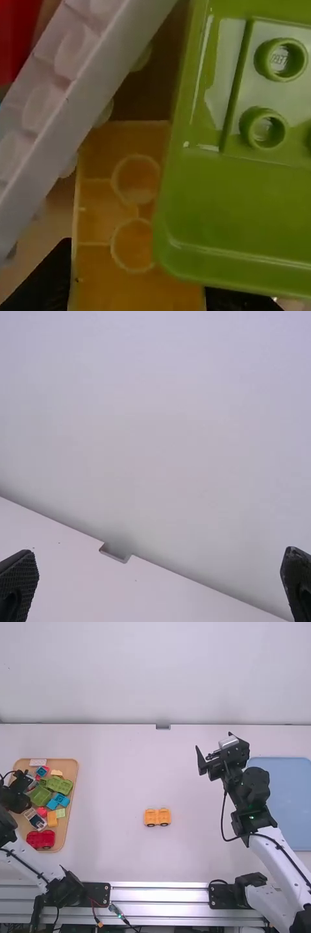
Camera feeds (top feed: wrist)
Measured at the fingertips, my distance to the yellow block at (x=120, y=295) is 0.6 in.
